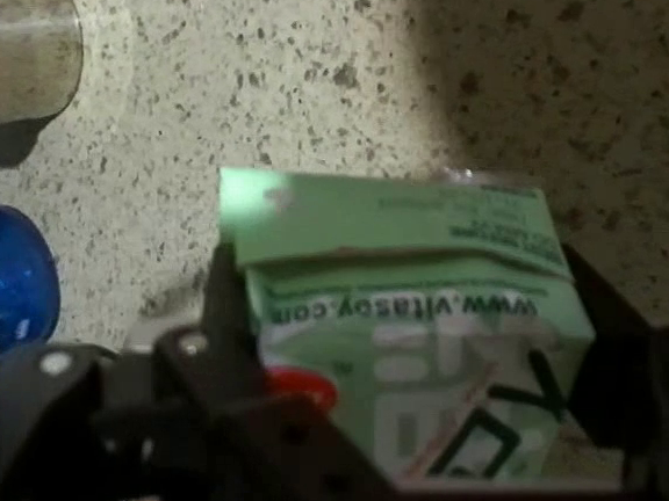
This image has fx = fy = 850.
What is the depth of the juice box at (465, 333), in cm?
13.8
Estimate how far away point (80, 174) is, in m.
0.439
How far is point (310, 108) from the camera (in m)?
0.331
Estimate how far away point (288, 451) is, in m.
0.092
